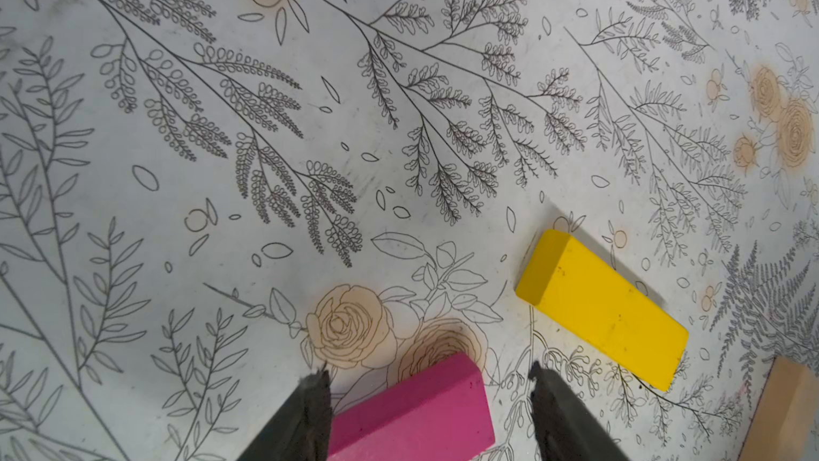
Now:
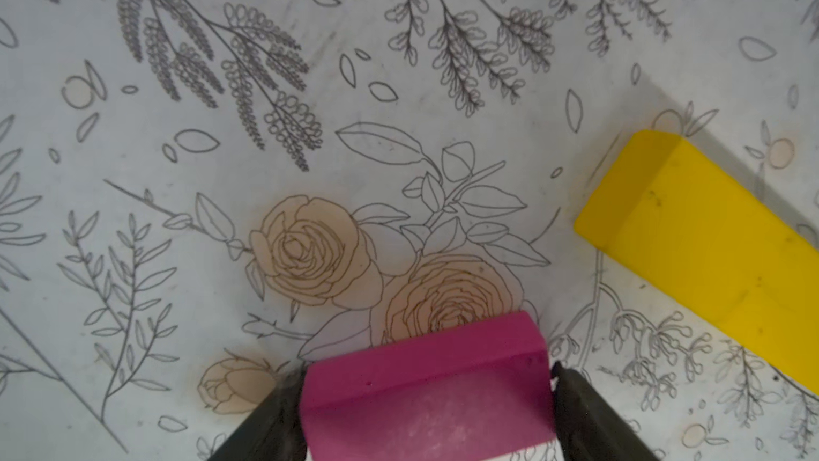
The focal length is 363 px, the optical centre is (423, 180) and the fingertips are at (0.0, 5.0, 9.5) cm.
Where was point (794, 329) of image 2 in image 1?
[641, 346]
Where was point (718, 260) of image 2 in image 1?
[597, 306]
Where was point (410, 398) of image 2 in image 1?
[400, 432]
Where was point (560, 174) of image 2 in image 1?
[505, 259]
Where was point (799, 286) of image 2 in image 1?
[639, 319]
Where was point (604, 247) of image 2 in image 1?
[534, 304]
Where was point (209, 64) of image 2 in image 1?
[292, 198]
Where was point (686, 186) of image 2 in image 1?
[576, 263]
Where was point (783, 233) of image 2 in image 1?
[627, 287]
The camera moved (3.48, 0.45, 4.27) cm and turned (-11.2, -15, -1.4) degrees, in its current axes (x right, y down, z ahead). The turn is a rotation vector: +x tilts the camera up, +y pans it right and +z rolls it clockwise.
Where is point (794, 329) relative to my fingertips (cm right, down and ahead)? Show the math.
Match in image 1: (641, 346)
Lens distortion: small, but non-square pixels can throw off triangulation
Depth: about 9.6 cm
Right of the camera: about 9.9 cm
Down from the camera: about 3.7 cm
Offset = (right, down, depth) - fingertips = (9.9, 3.7, 9.6) - (0.0, 5.0, 9.5) = (9.9, -1.3, 0.1) cm
If I closed now, would that point be between the fingertips? no
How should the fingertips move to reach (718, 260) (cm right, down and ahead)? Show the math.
Match in image 1: (597, 306)
Lens distortion: small
Corrected for the turn = (597, 306) rotated by (11.2, 15, 1.4) degrees = (717, 251)
Disparity in y = 251 - 260 = -9 px, too small to triangulate
Depth: about 8.7 cm
Right of the camera = (x - centre x) * depth / focal length = (718 - 423) * 8.7 / 363 = 7.1 cm
Down from the camera = (y - centre y) * depth / focal length = (260 - 180) * 8.7 / 363 = 1.9 cm
Offset = (right, down, depth) - fingertips = (7.1, 1.9, 8.7) - (0.0, 5.0, 9.5) = (7.1, -3.1, -0.8) cm
If I closed now, would that point be between the fingertips? no
